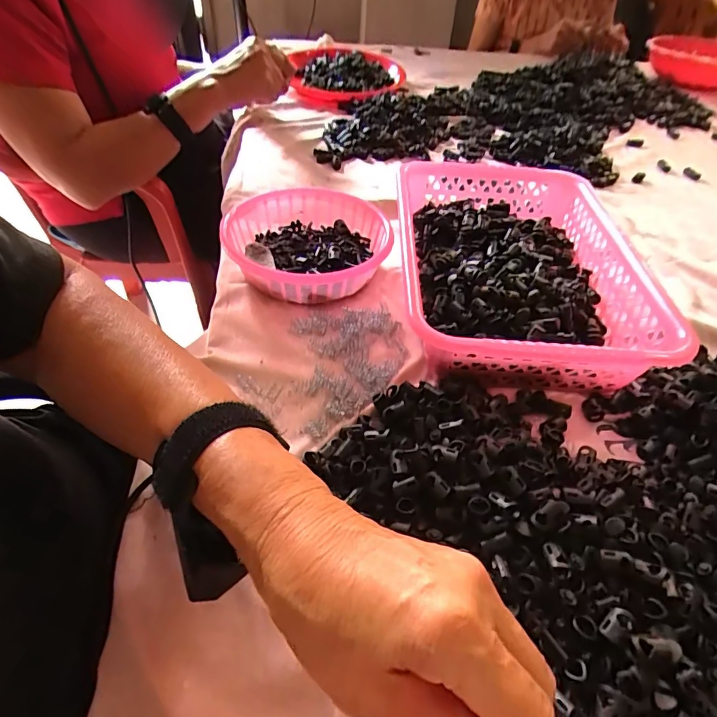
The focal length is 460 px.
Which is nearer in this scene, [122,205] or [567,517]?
[567,517]

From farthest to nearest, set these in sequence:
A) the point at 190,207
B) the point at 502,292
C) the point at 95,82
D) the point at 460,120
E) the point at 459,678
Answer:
the point at 460,120, the point at 190,207, the point at 95,82, the point at 502,292, the point at 459,678

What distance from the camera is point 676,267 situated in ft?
1.78

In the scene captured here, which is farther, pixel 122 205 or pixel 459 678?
pixel 122 205

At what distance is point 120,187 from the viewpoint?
2.001ft

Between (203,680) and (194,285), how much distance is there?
65.4 cm

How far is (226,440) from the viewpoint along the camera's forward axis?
0.736 ft

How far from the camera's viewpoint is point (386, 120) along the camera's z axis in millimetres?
746

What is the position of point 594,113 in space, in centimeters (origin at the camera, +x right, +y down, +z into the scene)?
(42.8, -44.6, 83.6)

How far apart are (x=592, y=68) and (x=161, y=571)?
3.964ft

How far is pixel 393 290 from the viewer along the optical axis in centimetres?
48.4

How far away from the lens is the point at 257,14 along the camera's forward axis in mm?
1760

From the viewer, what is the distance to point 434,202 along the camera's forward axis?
54.1 cm

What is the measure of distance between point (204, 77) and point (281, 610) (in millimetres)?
663

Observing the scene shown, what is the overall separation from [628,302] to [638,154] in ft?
1.66

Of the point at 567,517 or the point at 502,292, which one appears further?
the point at 502,292

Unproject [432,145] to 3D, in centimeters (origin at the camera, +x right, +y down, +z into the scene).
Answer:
(12.0, -34.5, 74.7)

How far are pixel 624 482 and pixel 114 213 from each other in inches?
27.63

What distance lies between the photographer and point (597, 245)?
0.47 meters

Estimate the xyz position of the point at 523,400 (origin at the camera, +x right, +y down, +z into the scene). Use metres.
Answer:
(0.135, 0.034, 0.375)

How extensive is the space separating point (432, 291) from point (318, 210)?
7.88 inches

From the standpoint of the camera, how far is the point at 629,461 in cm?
35.3

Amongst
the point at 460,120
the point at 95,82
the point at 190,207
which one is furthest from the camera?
the point at 460,120
